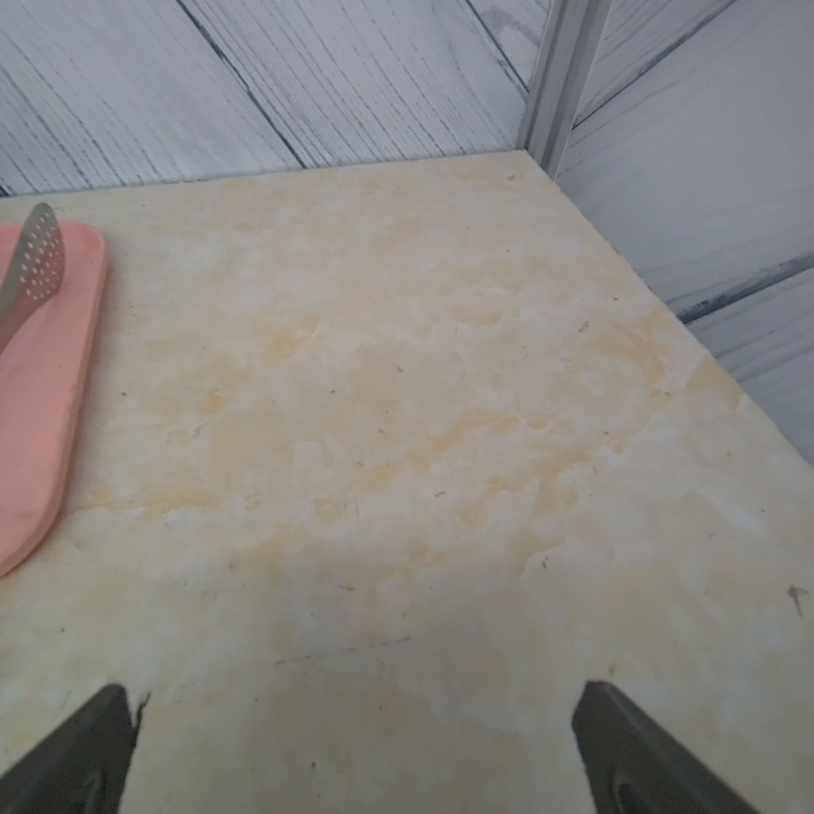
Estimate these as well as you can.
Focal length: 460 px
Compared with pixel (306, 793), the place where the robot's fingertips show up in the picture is higher.
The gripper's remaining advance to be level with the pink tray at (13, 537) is 0.073 metres.
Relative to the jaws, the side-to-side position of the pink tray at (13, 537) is 0.131 metres left.
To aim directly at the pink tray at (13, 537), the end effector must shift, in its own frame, down.
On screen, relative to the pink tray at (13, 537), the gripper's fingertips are lower.
